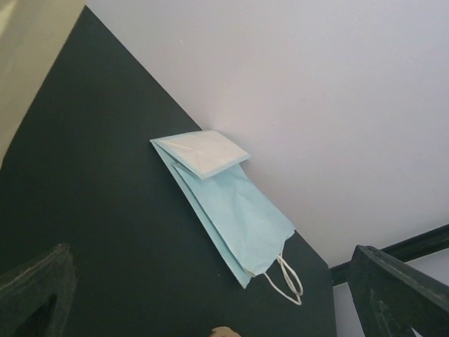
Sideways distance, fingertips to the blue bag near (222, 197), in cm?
right 2.3 centimeters
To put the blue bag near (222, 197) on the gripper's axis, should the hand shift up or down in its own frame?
down
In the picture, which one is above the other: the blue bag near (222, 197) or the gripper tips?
the blue bag near (222, 197)
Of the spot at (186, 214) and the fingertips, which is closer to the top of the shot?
the spot at (186, 214)
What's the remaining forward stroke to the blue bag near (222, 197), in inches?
13.6 inches
